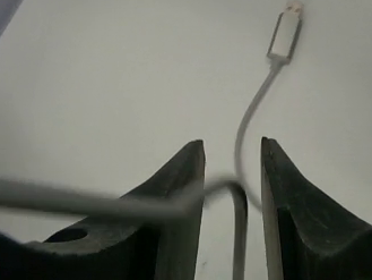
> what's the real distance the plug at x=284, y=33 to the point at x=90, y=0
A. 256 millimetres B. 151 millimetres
A
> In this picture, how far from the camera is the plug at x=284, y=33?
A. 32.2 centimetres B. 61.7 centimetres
A
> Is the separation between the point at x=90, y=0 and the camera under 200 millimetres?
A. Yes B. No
B
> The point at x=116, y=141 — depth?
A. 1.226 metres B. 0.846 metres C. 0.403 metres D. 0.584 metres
C
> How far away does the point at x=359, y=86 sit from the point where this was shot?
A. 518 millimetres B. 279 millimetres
B
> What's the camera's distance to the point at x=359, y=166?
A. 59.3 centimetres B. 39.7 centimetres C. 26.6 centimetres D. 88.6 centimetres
C
